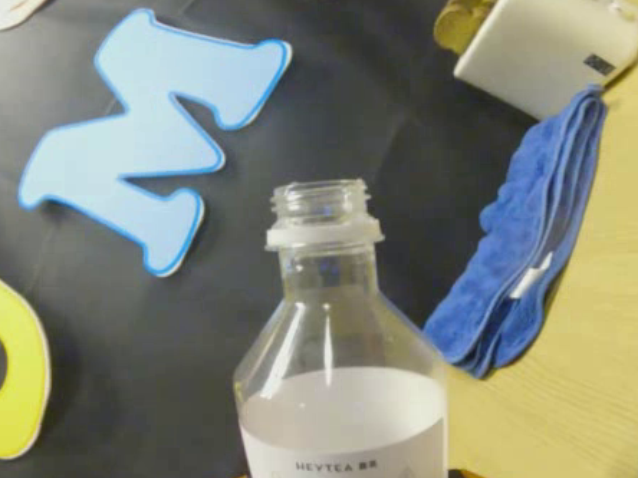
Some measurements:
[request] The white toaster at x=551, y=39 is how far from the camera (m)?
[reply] The camera sees the white toaster at x=551, y=39 at a depth of 0.420 m.
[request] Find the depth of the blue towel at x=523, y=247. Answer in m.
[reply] Along the camera's viewing axis, the blue towel at x=523, y=247 is 0.436 m out.
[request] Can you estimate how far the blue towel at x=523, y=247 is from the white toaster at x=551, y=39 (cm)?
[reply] From the white toaster at x=551, y=39 to the blue towel at x=523, y=247 it is 27.1 cm.
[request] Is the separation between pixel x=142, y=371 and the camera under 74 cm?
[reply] Yep.
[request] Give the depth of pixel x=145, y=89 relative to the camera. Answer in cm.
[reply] Seen from the camera, pixel x=145, y=89 lies at a depth of 58.5 cm.
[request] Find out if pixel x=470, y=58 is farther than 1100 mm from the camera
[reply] Nope.
